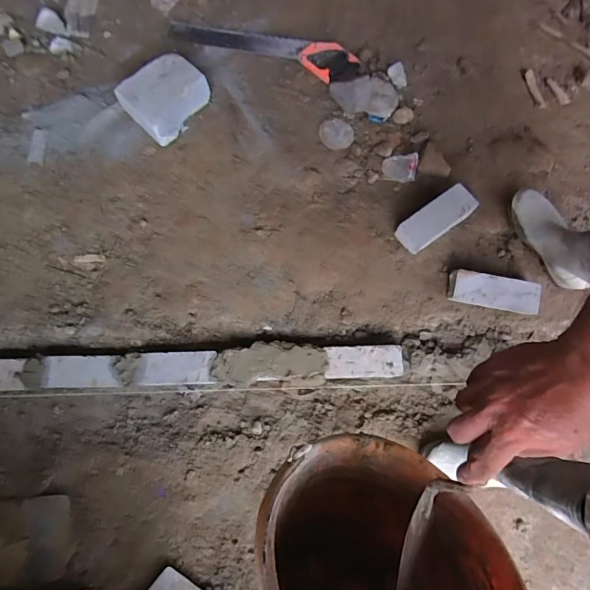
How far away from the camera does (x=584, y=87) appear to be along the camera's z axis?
3.740 feet

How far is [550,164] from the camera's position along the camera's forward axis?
3.516ft

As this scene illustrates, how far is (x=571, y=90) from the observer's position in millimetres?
1139

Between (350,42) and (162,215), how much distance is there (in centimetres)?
75.4

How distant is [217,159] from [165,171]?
139mm

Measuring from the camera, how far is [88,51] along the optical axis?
1178 mm

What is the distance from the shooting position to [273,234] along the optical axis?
1043 millimetres

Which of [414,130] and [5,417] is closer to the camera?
[5,417]

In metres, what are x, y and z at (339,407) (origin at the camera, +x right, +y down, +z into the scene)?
(0.107, 0.274, 0.988)

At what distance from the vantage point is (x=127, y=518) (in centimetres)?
92.5

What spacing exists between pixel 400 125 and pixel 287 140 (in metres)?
0.318

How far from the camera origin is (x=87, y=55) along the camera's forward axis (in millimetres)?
1174

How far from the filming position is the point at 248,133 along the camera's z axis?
110.2 centimetres

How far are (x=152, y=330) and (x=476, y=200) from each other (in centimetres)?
87.0

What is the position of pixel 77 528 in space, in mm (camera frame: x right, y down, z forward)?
(-489, 524, 912)

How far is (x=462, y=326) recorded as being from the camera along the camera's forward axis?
3.367 ft

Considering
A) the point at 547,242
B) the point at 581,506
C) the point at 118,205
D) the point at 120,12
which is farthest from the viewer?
the point at 120,12

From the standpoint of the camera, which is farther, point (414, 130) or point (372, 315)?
point (414, 130)

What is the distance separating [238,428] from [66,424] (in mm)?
417

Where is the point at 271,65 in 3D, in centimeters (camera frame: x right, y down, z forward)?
(-6.7, -66.1, 117.0)

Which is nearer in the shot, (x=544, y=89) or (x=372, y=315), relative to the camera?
(x=372, y=315)

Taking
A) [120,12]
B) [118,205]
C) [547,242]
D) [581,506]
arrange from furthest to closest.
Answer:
[120,12] → [118,205] → [547,242] → [581,506]

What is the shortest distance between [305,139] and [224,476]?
886 mm
